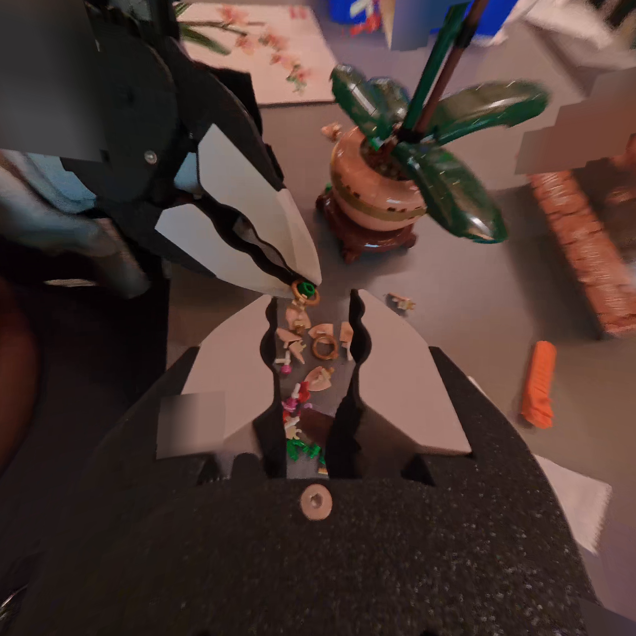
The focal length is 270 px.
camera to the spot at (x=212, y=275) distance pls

about 6 in

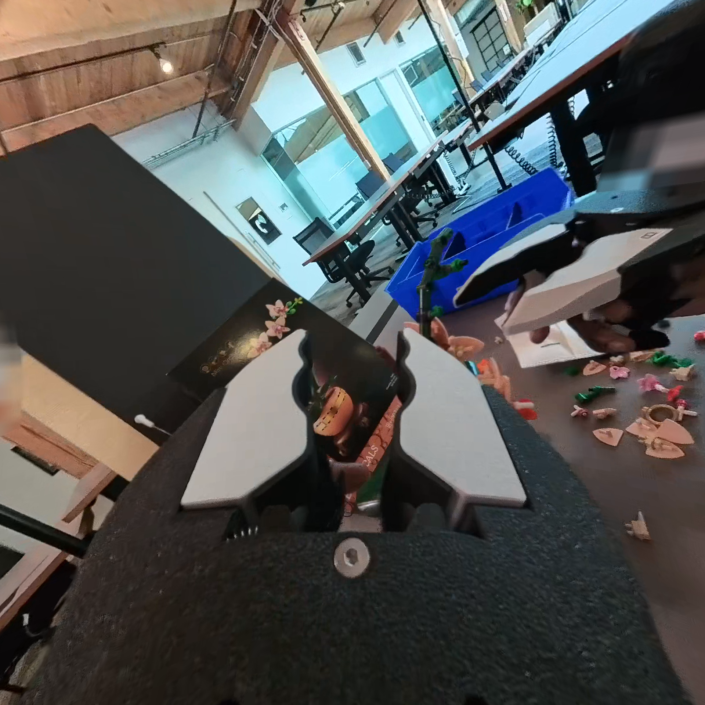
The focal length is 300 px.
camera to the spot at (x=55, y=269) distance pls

about 15 in

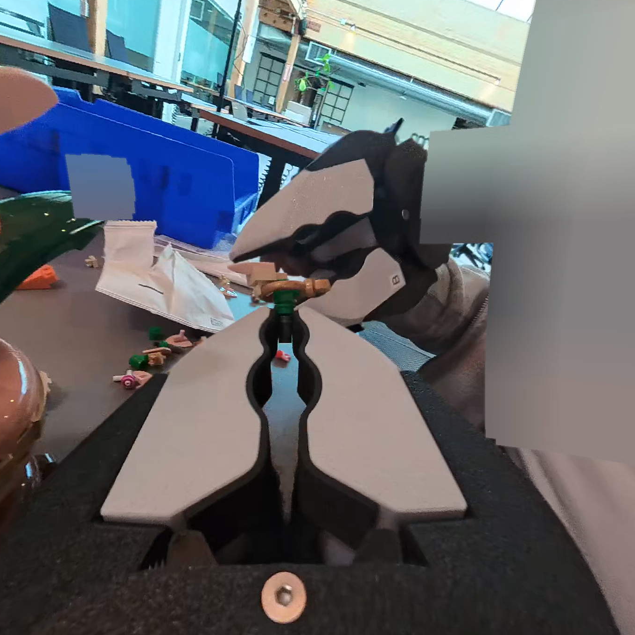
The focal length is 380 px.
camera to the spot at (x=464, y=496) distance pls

about 3 in

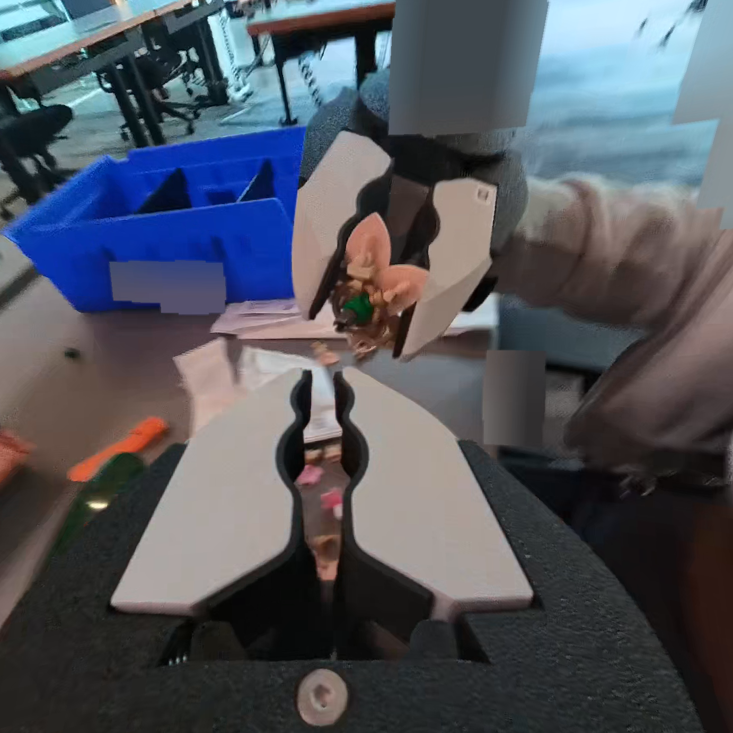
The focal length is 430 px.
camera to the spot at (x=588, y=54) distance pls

about 136 in

